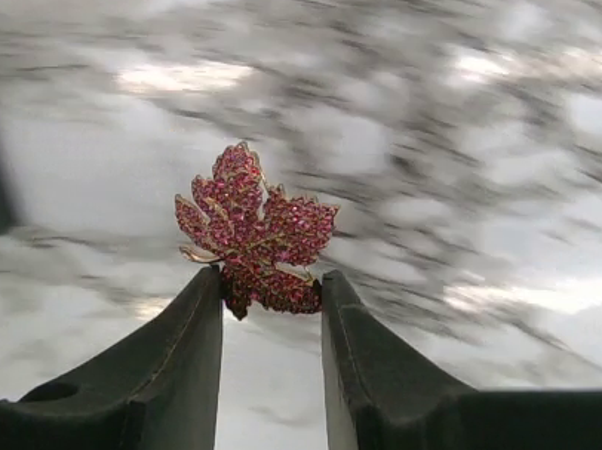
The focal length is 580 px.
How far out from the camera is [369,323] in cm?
10.7

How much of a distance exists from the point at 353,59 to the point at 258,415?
0.136 m

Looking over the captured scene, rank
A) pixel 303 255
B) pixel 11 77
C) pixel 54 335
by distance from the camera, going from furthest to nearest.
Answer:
1. pixel 54 335
2. pixel 11 77
3. pixel 303 255

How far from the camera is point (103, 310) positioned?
0.701ft

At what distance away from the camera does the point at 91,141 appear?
19.9 centimetres

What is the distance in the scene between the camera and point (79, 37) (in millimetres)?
191

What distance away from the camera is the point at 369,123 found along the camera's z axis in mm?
199

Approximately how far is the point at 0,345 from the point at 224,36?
141mm

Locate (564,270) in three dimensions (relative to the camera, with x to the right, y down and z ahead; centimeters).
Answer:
(9.6, 1.6, 21.1)

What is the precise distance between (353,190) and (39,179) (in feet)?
0.362

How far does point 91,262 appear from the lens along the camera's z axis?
0.209 meters

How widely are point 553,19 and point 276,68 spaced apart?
0.094m

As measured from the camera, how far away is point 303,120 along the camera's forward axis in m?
0.198

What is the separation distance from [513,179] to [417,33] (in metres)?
0.061

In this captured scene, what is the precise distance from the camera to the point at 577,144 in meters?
0.201

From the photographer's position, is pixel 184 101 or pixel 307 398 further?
pixel 307 398

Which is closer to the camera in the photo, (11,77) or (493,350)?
(11,77)

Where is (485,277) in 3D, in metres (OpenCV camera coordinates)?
(0.067, 0.019, 0.212)

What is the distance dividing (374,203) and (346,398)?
0.133m

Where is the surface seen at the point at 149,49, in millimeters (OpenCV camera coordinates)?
(-51, -59, 192)

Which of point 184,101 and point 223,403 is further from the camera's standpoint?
point 223,403

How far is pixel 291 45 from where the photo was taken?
193mm

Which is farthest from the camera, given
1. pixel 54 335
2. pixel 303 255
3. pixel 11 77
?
pixel 54 335
